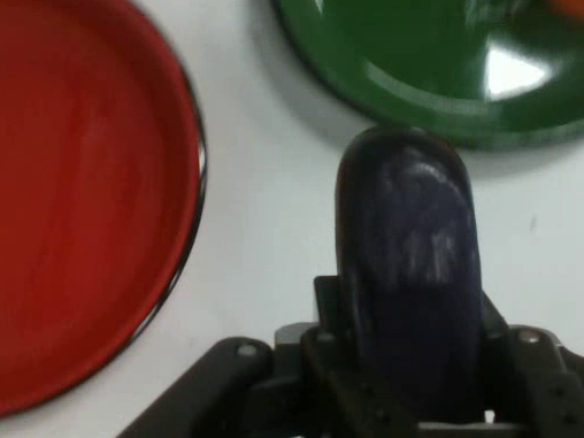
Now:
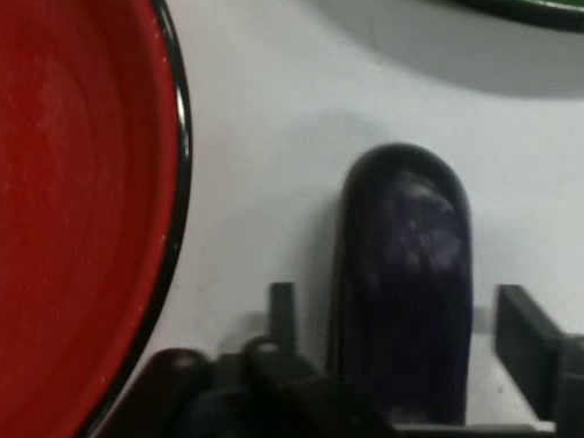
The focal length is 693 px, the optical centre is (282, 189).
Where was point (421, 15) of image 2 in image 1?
[354, 119]
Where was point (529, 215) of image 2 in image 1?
hidden
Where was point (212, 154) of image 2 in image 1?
[216, 191]
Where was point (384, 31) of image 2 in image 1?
[331, 126]
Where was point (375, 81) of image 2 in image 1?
[322, 156]
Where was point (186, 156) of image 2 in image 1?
[201, 191]
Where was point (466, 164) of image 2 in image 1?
hidden
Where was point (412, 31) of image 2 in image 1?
[348, 128]
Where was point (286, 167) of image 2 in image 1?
[261, 203]
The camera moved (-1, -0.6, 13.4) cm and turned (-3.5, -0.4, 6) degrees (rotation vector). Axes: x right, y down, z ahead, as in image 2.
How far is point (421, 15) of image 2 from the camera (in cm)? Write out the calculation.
Match in image 1: (354, 119)
Lens distortion: small
Corrected for the turn = (354, 119) rotated by (3.5, 0.4, -6) degrees = (350, 68)
Disparity in x = 350 − 421 = -71 px
Pixels from centre = 350 − 282 = 68 px
Depth = (focal length × move right − pixels from centre × move ahead) / disparity = (693 × (-1) − 68 × 13.4) / (-71) = (-693 − 911.2) / (-71) = -1604.2 / (-71) = 22.6 cm
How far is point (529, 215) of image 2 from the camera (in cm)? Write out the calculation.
Match in image 1: hidden, so can't triangulate
Estimated depth ≈ 21.7 cm
